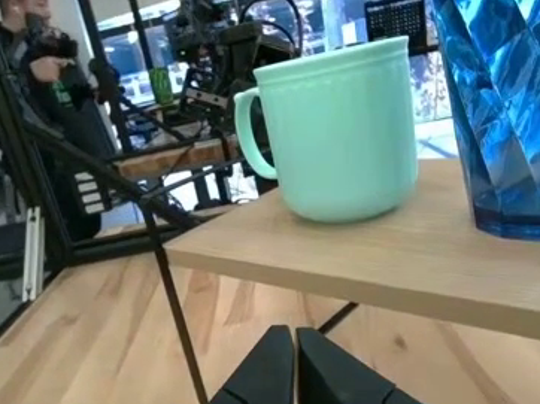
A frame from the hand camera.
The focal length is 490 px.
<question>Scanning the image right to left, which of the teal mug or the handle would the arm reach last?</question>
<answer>The handle.</answer>
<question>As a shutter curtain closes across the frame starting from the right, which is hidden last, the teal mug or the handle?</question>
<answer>The handle.</answer>
